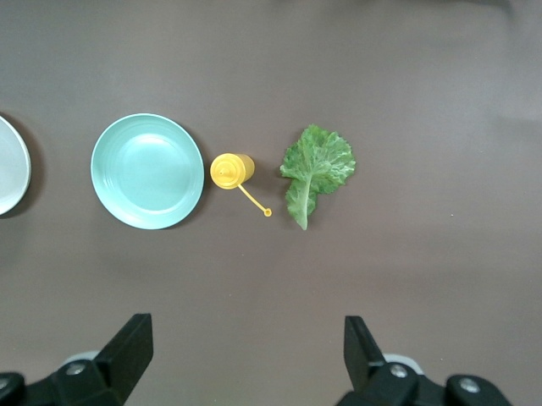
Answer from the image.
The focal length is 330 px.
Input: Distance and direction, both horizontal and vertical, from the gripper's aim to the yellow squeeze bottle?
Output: 4.0 cm to the left, 7.4 cm up
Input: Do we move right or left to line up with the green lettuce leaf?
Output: Right
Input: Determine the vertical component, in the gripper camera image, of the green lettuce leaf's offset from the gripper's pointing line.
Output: 8.1 cm up
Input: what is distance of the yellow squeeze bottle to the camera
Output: ~42.9 cm
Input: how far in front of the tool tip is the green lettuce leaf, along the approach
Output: ~39.8 cm
